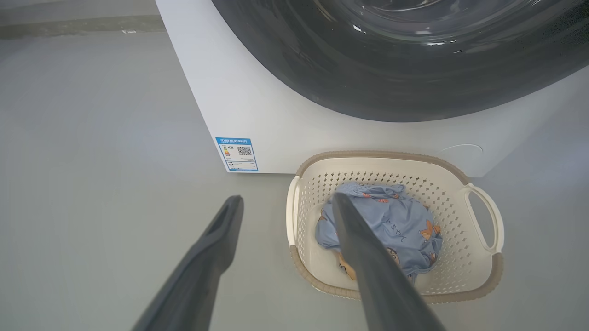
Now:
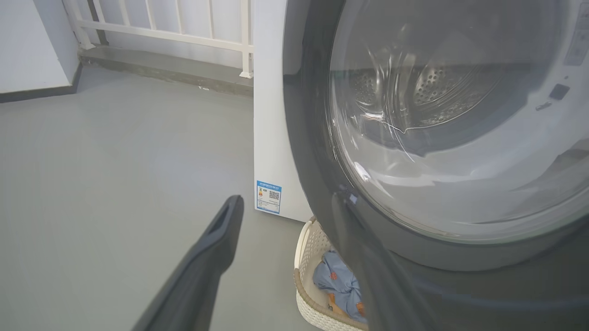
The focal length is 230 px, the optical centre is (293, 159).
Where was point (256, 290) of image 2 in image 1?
[252, 267]
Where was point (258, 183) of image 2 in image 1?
[219, 140]
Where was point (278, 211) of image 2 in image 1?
[256, 169]
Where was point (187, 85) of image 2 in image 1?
[107, 33]
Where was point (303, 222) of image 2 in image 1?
[289, 175]
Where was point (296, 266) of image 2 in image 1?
[291, 242]
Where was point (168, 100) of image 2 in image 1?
[88, 59]
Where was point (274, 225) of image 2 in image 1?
[256, 185]
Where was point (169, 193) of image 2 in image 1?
[117, 177]
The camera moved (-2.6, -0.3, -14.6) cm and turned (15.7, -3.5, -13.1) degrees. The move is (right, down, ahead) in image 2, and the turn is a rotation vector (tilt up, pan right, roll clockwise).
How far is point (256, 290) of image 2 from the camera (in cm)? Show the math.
In image 1: (252, 267)
Lens distortion: small
With the camera's turn undone = (252, 267) rotated by (-15.7, 3.5, 13.1) degrees = (225, 341)
Parallax in y = 341 - 290 = 51 px
Pixels from centre = 341 - 159 = 182 px
Depth = (focal length * move down - pixels from centre * move ahead) / parallax = (230 * (-0.3) - 182 * (-14.6)) / 51 = (-69 - (-2657.2)) / 51 = 2588.2 / 51 = 50.7 cm
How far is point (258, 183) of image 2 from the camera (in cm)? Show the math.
In image 1: (219, 140)
Lens distortion: small
With the camera's turn undone = (219, 140) rotated by (-15.7, 3.5, 13.1) degrees = (233, 188)
Parallax in x = 233 - 258 = -25 px
Pixels from centre = 233 - 293 = -60 px
Depth = (focal length * move right - pixels from centre * move ahead) / parallax = (230 * (-2.6) - (-60) * (-14.6)) / (-25) = (-598 - 876) / (-25) = -1474 / (-25) = 59.0 cm
